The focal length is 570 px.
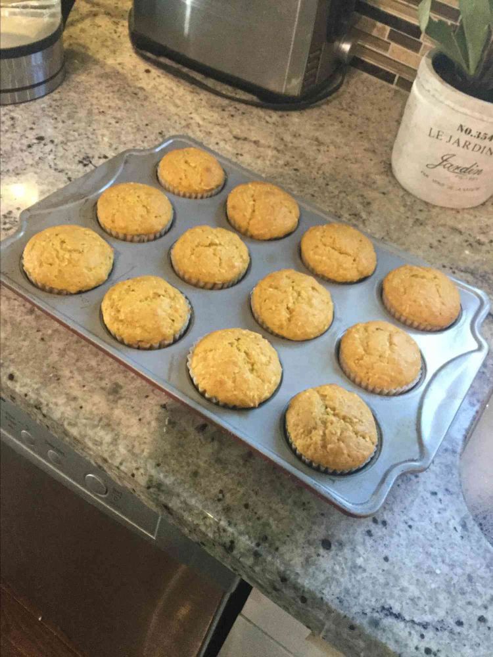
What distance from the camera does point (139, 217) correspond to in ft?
2.45

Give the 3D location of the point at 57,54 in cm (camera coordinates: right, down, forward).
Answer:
(-32, -47, 98)

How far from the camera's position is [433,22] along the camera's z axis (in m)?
0.78

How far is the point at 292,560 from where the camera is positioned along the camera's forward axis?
1.83 ft

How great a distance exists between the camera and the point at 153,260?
74 centimetres

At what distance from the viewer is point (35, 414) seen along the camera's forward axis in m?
0.65

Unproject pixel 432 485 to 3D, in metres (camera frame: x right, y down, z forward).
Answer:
(0.20, 0.17, 0.63)

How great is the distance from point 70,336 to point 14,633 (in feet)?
2.82

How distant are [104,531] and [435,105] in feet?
2.45

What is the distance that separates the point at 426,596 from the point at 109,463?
0.35 m

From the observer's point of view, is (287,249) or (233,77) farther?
(233,77)

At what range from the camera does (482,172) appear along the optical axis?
88cm

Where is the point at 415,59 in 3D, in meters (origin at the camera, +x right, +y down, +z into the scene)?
(0.32, -0.51, 1.09)

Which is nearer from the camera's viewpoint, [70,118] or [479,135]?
[479,135]

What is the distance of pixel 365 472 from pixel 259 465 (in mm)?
115

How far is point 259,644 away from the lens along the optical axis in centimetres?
67

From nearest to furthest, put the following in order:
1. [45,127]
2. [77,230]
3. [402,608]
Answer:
[402,608], [77,230], [45,127]

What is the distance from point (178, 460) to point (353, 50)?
94 cm

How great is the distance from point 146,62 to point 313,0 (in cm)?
37

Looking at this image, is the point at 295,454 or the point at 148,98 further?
the point at 148,98

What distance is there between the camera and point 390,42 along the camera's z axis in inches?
43.3

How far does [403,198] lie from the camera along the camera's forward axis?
96cm

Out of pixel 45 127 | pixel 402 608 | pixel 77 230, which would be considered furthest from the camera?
pixel 45 127
